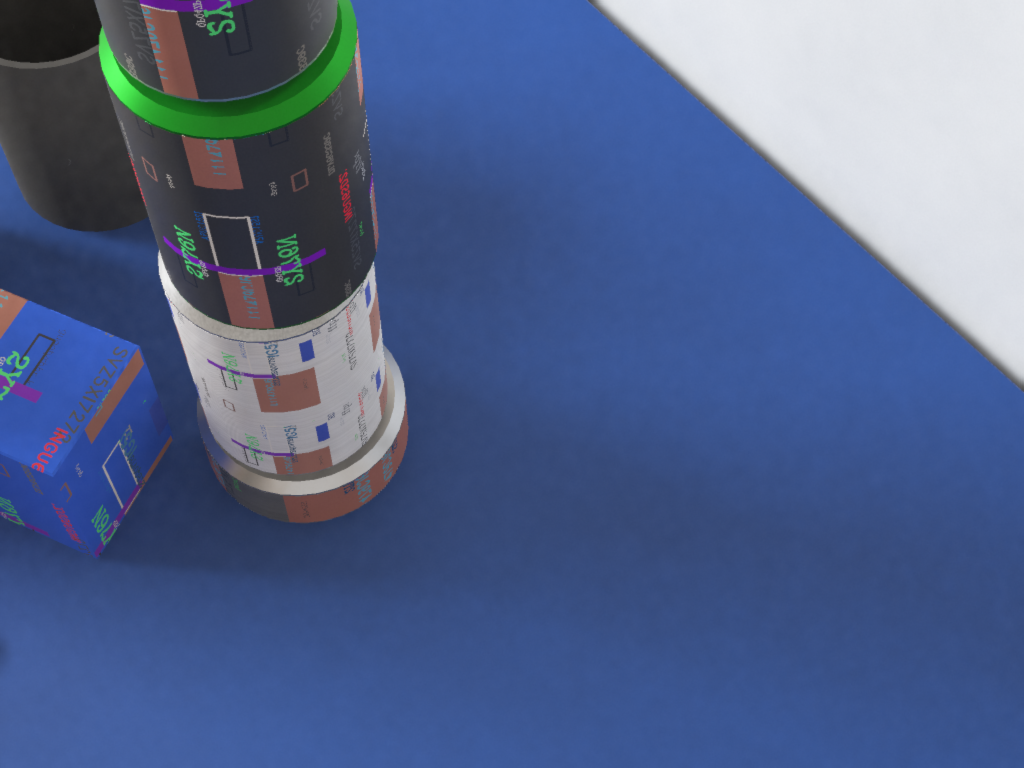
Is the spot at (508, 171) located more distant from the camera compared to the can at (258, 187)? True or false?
true
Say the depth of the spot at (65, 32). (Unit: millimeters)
722 mm or so.
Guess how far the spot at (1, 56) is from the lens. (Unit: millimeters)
704 mm or so.
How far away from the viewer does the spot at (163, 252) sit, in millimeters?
Approximately 519 mm.
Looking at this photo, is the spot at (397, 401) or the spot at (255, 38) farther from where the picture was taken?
The more distant is the spot at (397, 401).
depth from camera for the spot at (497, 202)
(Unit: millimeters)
It's 740 mm away.
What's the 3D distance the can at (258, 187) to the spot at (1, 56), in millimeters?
They're about 298 mm apart.
